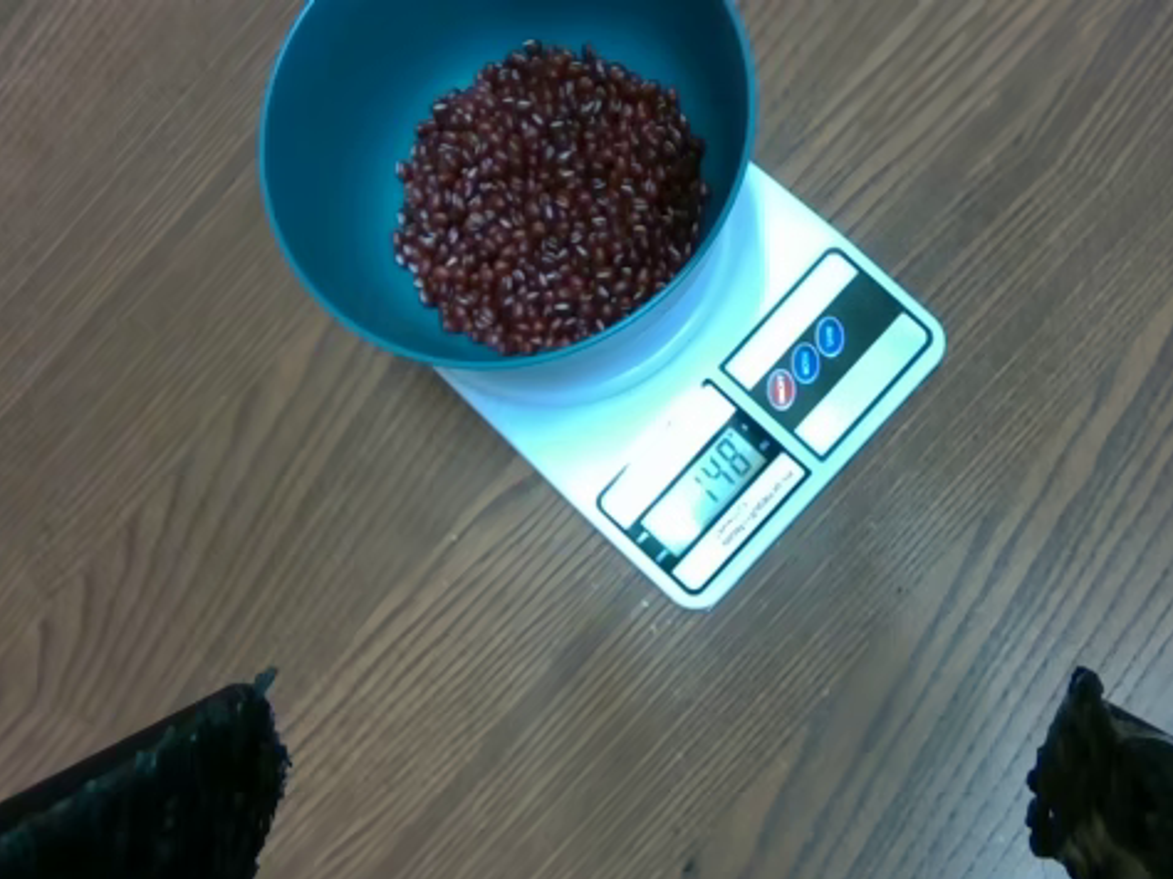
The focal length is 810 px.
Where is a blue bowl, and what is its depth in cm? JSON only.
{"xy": [382, 53], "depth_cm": 30.3}
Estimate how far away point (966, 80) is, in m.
0.348
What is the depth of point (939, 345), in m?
0.320
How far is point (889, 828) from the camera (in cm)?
30.9
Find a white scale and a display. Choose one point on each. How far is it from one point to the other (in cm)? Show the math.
White scale: pixel (696, 424), depth ≈ 32.1 cm
Display: pixel (728, 466), depth ≈ 32.1 cm
Gap in the image plane ≈ 2.1 cm
Depth gap = 32.1 − 32.1 = 0.0 cm
Distance = √(gap in the image plane² + depth gap²) = √(2.1² + 0.0²) = 2.1 cm
